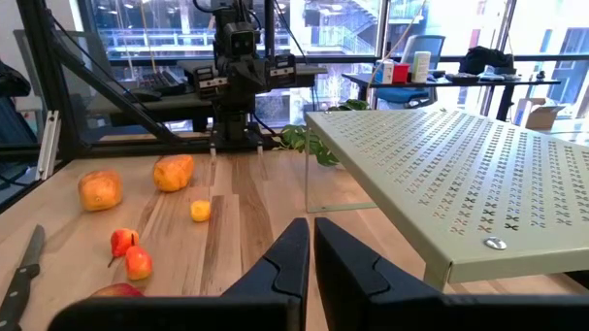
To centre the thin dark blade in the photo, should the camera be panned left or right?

left

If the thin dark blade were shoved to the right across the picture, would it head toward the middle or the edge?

the middle

